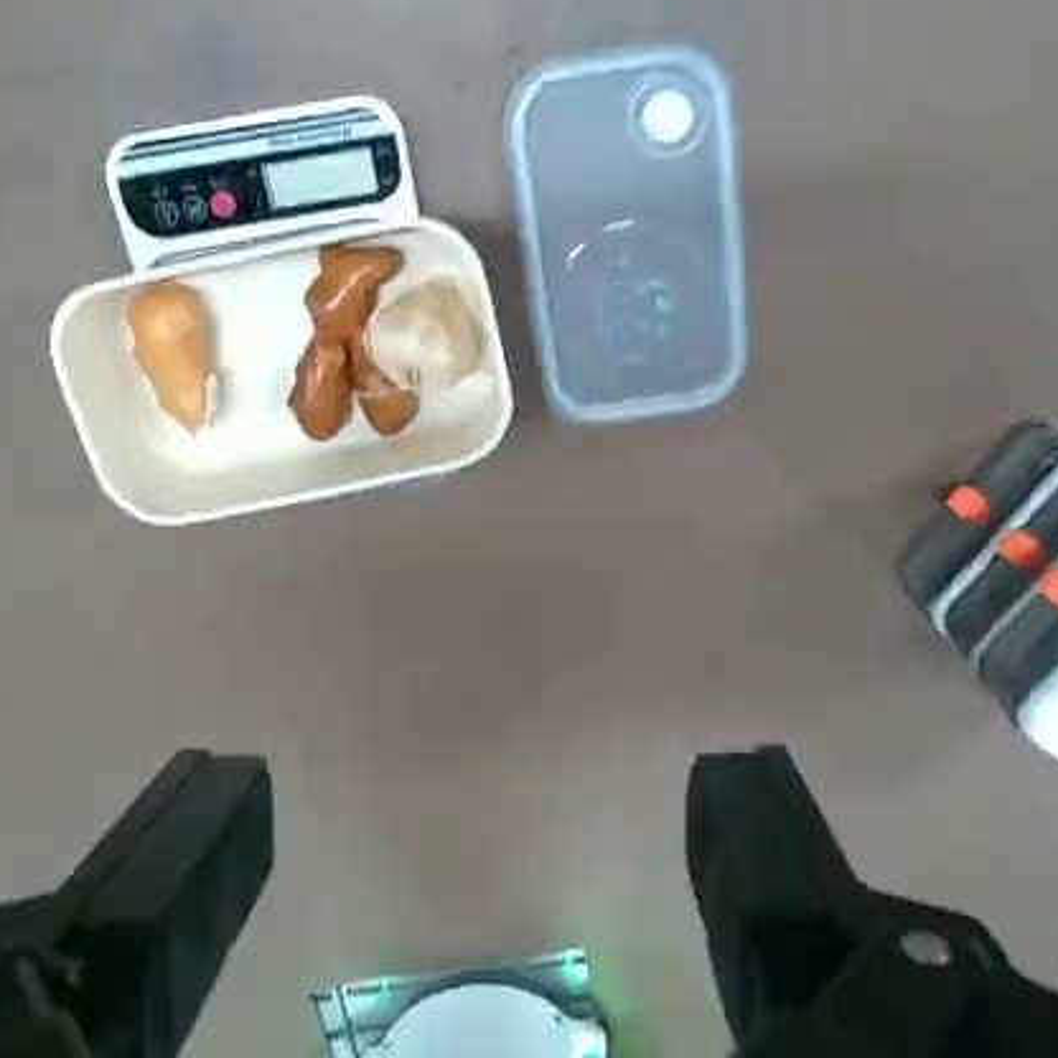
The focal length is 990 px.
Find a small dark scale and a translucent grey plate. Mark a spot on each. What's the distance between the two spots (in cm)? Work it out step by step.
Small dark scale: at (258, 174), depth ~ 48.7 cm
Translucent grey plate: at (626, 245), depth ~ 52.6 cm
Gap across the image ~ 18.8 cm
Depth gap = 52.6 - 48.7 = 3.9 cm
Straight-line distance = sqrt(gap across the image**2 + depth gap**2) = sqrt(18.8**2 + 3.9**2) = 19.2 cm
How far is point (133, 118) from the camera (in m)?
0.490
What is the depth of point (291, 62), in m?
0.485
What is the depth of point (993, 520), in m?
0.553
